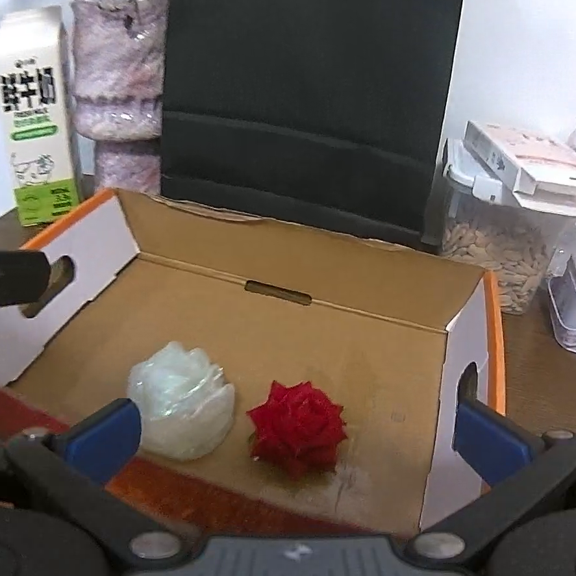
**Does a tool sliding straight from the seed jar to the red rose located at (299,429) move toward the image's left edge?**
yes

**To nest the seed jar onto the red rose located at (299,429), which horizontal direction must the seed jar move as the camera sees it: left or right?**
left

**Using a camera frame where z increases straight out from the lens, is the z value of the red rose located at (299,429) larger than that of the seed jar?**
no

